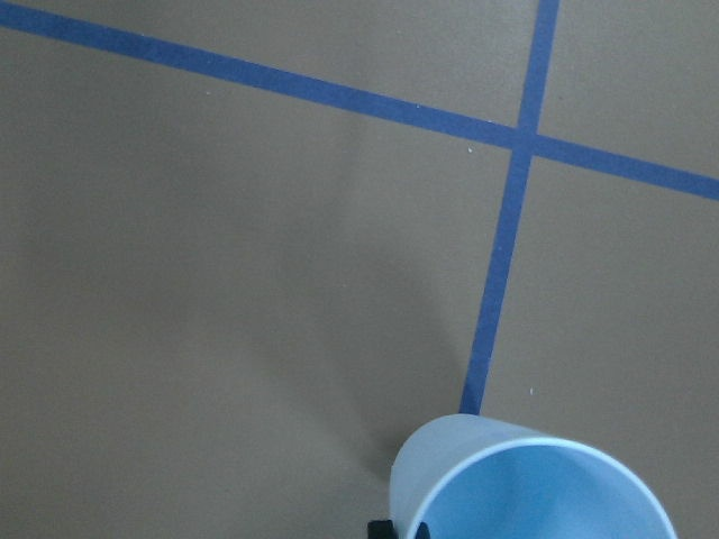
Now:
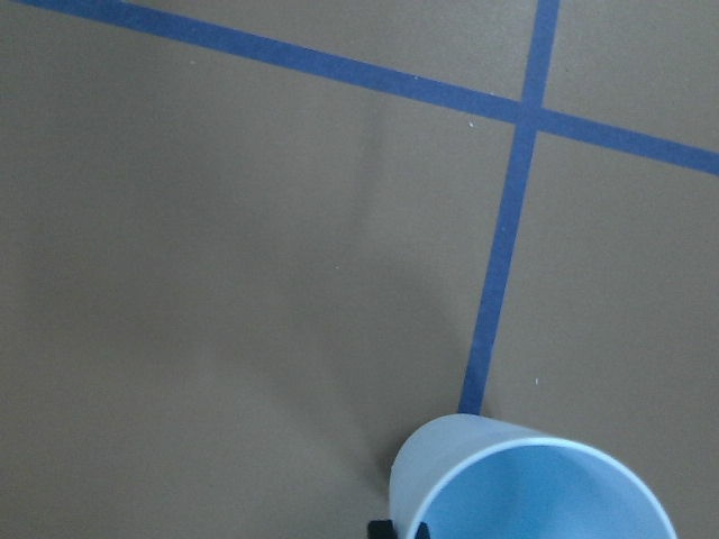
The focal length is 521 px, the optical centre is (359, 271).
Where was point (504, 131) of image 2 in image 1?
[501, 156]
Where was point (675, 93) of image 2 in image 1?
[663, 119]
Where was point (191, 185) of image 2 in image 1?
[206, 208]
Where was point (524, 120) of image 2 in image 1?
[520, 146]
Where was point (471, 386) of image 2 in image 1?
[469, 397]
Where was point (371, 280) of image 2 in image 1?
[375, 297]
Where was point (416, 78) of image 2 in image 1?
[418, 106]
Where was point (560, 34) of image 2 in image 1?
[554, 64]
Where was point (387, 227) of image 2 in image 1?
[390, 247]
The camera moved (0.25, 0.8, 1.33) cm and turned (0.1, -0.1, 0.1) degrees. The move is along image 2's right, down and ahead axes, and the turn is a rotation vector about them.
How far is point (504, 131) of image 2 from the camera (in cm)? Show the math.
In image 1: (501, 156)
Lens distortion: small
Corrected for the turn = (501, 156) rotated by (-0.1, 0.1, -0.1) degrees = (502, 157)
Parallax in y = 157 - 131 = 26 px
Pixels from centre = 157 - 271 = -114 px
Depth = (focal length × move down - pixels from centre × move ahead) / parallax = (521 × 0.8 - (-114) × 1.33) / 26 = (416.8 - (-151.62)) / 26 = 568.42 / 26 = 21.9 cm
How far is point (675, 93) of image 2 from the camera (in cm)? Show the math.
In image 1: (663, 119)
Lens distortion: small
Corrected for the turn = (663, 119) rotated by (-0.1, 0.1, -0.1) degrees = (664, 119)
Parallax in y = 119 - 93 = 26 px
Pixels from centre = 119 - 271 = -152 px
Depth = (focal length × move down - pixels from centre × move ahead) / parallax = (521 × 0.8 - (-152) × 1.33) / 26 = (416.8 - (-202.16)) / 26 = 618.96 / 26 = 23.8 cm
